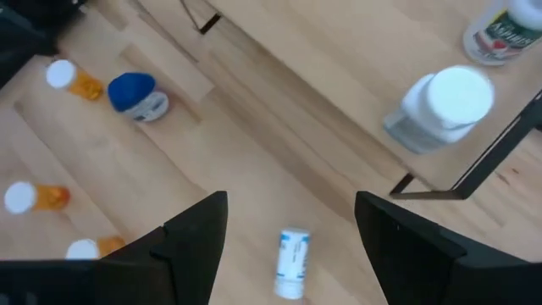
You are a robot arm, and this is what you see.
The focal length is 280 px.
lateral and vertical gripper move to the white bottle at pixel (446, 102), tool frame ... 104 millimeters to the right / 25 millimeters up
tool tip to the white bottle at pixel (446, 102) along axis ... 81 millimeters
